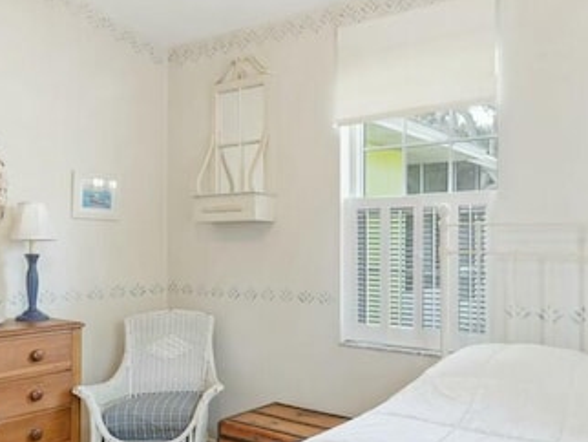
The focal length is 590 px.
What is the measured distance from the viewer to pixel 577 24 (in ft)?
7.49

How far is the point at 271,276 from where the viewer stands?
11.0 ft

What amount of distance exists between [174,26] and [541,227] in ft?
8.26

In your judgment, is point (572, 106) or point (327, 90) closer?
point (572, 106)

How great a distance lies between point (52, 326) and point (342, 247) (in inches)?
56.9

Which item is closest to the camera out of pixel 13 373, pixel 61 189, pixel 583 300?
pixel 583 300

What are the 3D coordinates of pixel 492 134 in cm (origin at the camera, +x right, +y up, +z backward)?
(91, 39, -258)

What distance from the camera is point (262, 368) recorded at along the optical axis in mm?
3360

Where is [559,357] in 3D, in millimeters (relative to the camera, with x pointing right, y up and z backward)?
(949, -486, -1952)

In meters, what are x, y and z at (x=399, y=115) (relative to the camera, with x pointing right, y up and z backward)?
(0.52, 0.51, -2.82)

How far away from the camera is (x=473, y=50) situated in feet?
8.40

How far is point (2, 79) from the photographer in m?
3.28

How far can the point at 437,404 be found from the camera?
6.29 ft

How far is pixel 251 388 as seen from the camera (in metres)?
3.41

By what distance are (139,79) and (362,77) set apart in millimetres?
1577

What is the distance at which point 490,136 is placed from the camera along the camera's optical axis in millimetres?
2582

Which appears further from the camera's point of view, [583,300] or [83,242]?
[83,242]

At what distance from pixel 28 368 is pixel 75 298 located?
2.16 ft

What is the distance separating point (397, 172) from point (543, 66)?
88 cm

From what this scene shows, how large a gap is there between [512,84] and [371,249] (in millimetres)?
1065

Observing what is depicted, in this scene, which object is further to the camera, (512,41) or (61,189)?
(61,189)

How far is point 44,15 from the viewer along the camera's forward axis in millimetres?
3440

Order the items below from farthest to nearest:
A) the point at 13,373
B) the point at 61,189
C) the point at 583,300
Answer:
the point at 61,189
the point at 13,373
the point at 583,300
